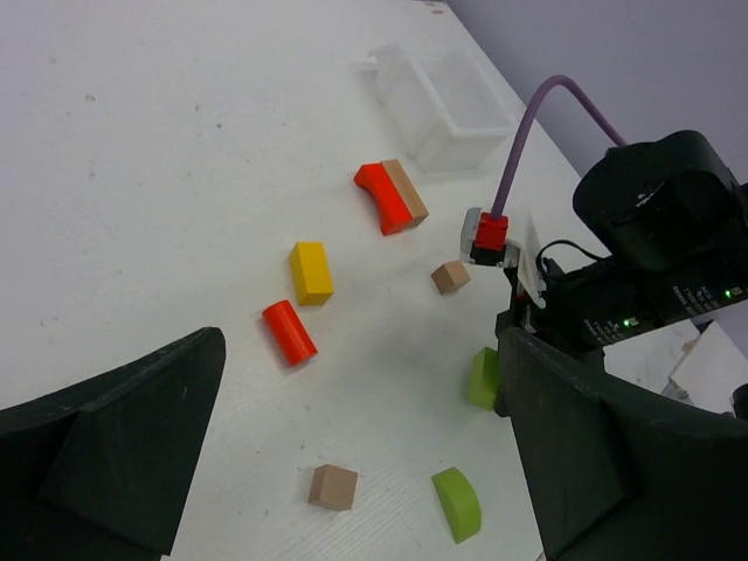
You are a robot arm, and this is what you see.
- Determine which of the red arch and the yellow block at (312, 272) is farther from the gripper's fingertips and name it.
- the red arch
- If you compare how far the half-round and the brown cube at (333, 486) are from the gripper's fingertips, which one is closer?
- the brown cube
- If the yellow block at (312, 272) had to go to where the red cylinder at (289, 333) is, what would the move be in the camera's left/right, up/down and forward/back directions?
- left 0.014m, then down 0.050m, then back 0.034m
